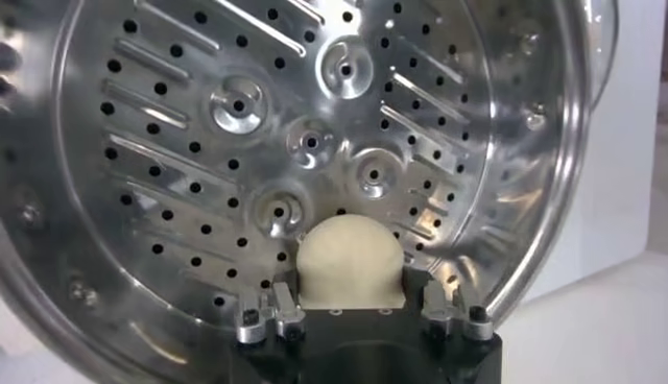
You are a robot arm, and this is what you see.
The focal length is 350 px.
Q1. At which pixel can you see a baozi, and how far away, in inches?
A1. x=348, y=261, 9 inches

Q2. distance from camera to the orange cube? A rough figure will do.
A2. No orange cube in this image.

